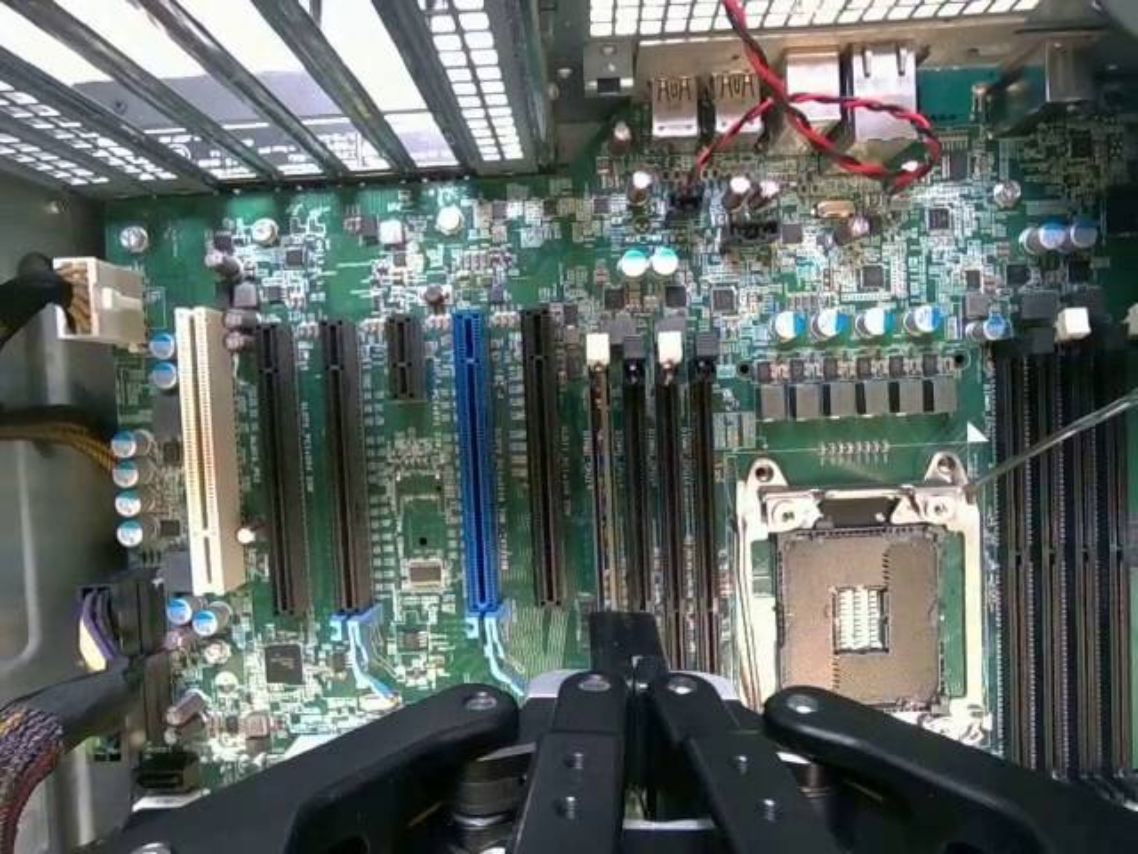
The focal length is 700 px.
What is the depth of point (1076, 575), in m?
0.212
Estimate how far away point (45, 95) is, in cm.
15.1
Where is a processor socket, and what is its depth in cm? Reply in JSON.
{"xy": [861, 605], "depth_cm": 21.6}
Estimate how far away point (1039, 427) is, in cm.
21.0
